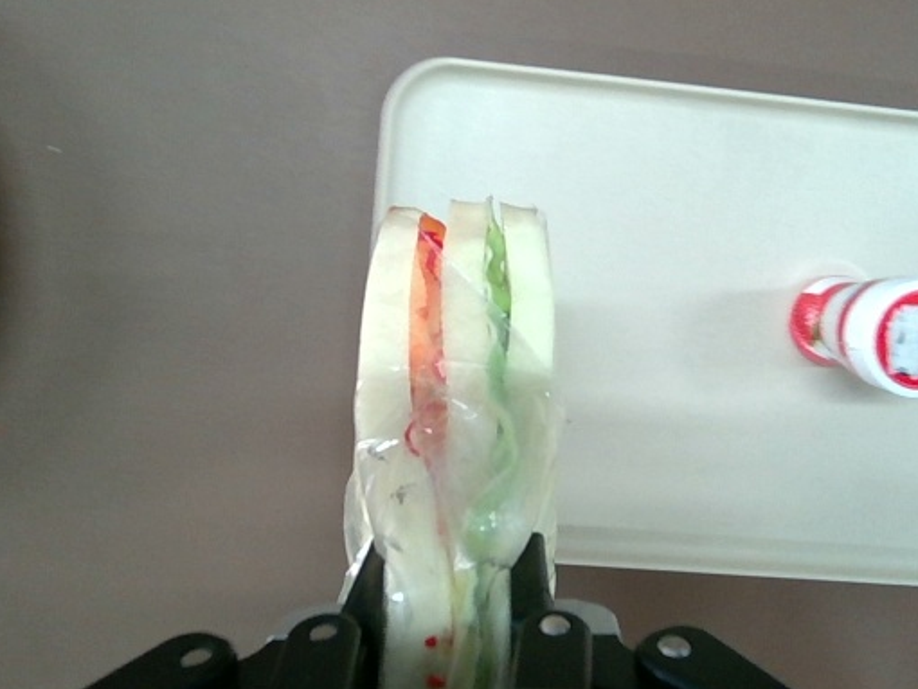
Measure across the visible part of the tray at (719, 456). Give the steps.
True span: about 26.6 cm
Edges: (680, 569), (733, 91)
Apparent span = sqrt((733 - 680)^2 + (569 - 91)^2) = 481 px
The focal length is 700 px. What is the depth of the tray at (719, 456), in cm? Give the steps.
Depth = focal length * true span / apparent span = 700 * 26.6 / 481 = 38.7 cm
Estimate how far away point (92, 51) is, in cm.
35.9
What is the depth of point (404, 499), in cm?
14.0
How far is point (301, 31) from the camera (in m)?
0.364
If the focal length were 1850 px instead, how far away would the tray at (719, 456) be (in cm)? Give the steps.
Depth = focal length * true span / apparent span = 1850 * 26.6 / 481 = 102.3 cm
